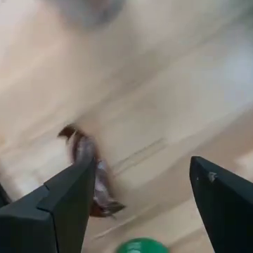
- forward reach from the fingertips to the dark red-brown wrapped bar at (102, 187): 7.9 cm
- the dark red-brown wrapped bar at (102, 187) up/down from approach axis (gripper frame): down 6.6 cm
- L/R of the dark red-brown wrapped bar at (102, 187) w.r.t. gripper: left
